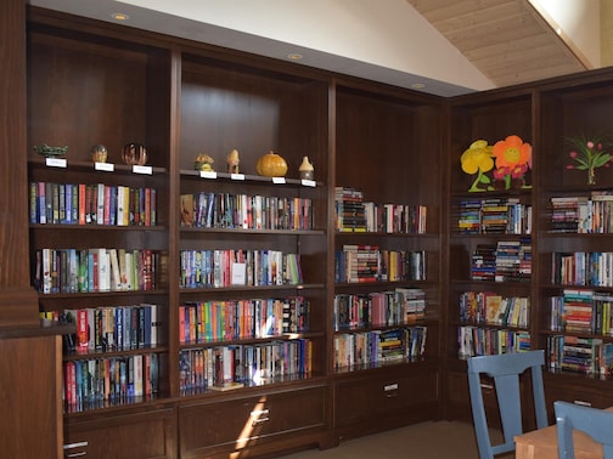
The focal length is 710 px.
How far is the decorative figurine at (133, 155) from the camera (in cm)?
414.8
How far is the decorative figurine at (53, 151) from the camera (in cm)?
384.6
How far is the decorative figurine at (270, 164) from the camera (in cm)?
471.5
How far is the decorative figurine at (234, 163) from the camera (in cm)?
456.6
